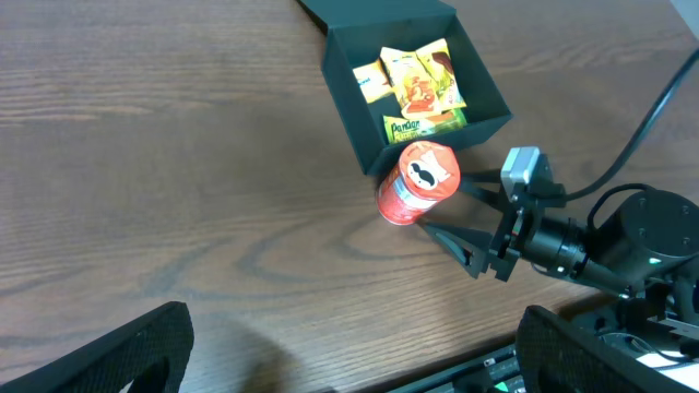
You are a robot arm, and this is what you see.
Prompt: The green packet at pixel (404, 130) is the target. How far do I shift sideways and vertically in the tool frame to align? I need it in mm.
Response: Right 71 millimeters, then down 60 millimeters

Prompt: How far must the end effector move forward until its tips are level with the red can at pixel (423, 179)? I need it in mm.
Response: 273 millimeters

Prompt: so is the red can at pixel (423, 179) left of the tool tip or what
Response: Nope

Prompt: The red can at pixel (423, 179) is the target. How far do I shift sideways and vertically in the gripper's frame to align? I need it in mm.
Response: Right 75 millimeters, then down 76 millimeters

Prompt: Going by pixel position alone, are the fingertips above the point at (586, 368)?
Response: Yep

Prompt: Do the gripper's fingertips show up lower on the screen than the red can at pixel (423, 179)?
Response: Yep

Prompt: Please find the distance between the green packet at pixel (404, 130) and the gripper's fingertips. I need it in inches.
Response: 16.4 inches

